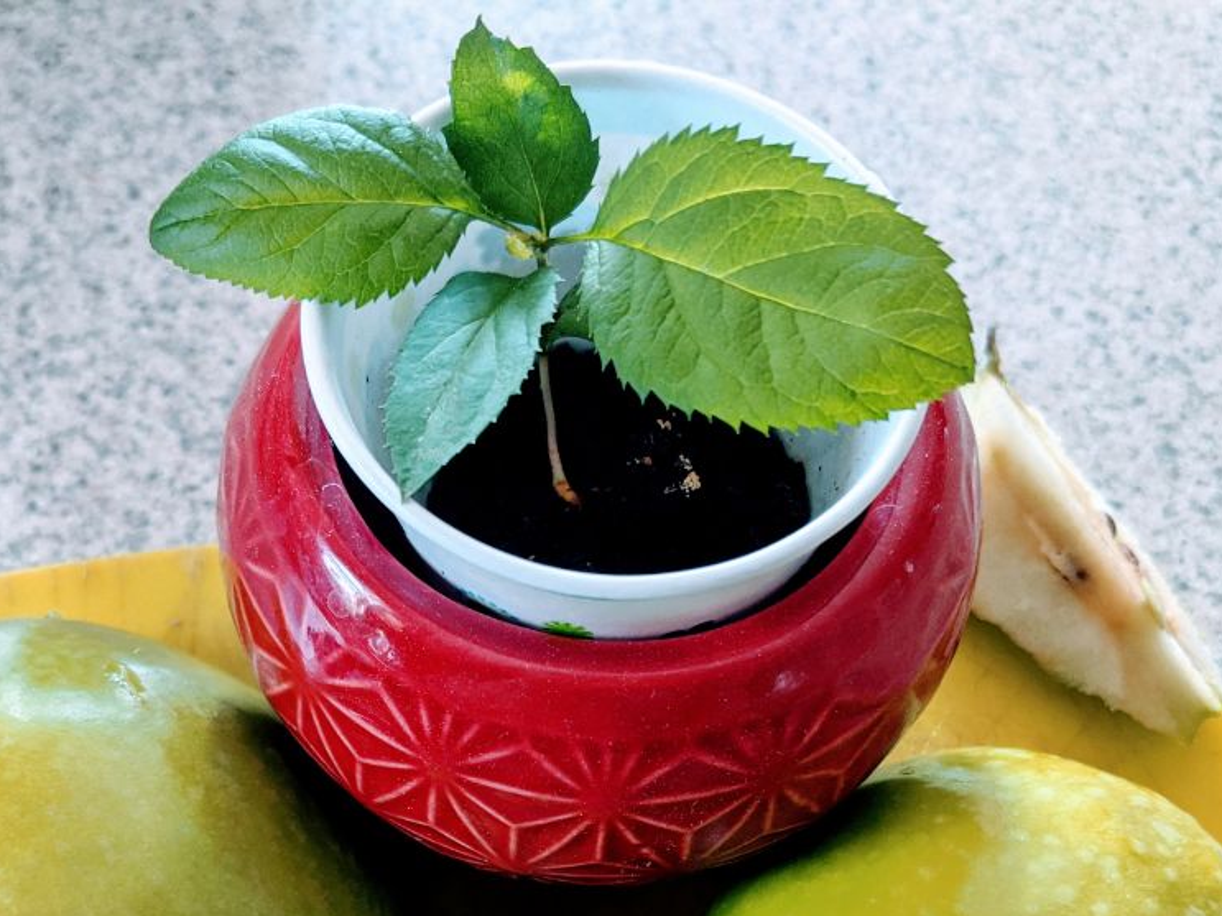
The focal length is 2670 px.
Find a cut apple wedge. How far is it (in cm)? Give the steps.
Pixel: (1076, 573)
Opposite edges: (961, 395), (1186, 739)
Span in pixels = sqrt((1186 - 961)**2 + (739 - 395)**2) = 411 px
Actual span ~ 5.8 cm
Depth = focal length * actual span / span in pixels = 2670 * 5.8 / 411 = 37.7 cm
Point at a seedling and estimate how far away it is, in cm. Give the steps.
Pixel: (650, 260)
Opposite edges: (170, 196), (969, 326)
Span in pixels = sqrt((969 - 170)**2 + (326 - 196)**2) = 810 px
Actual span ~ 8.5 cm
Depth = focal length * actual span / span in pixels = 2670 * 8.5 / 810 = 28.0 cm
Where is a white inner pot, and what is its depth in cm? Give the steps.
Pixel: (556, 589)
Opposite edges: (568, 624), (640, 61)
Span in pixels = sqrt((640 - 568)**2 + (624 - 61)**2) = 568 px
Actual span ~ 6.2 cm
Depth = focal length * actual span / span in pixels = 2670 * 6.2 / 568 = 29.1 cm
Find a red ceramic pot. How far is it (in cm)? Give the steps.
Pixel: (586, 703)
Opposite edges: (242, 638), (923, 698)
Span in pixels = sqrt((923 - 242)**2 + (698 - 638)**2) = 684 px
Actual span ~ 7.7 cm
Depth = focal length * actual span / span in pixels = 2670 * 7.7 / 684 = 30.1 cm
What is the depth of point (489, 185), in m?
0.286
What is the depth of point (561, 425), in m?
0.308
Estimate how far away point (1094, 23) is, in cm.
48.6
